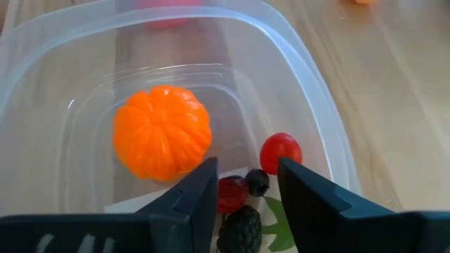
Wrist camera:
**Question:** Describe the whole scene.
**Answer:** A clear plastic container sits on a wooden surface, with a bright orange pumpkin-shaped object inside it. Near the black gripper fingers are some small red and dark round items, a dark bumpy object and something green and leaf-like. A bit of something orange can also be seen at the top edge of the photo.

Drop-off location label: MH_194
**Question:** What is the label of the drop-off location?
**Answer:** The drop-off location label is MH_194.

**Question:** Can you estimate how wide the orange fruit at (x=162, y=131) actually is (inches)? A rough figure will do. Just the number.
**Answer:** 2

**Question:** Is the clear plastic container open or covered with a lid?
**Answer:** Open, with no lid on

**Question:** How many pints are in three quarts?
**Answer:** There are six pints in three quarts.

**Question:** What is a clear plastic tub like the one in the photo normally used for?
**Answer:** It is normally used for holding or storing things such as food or small items.

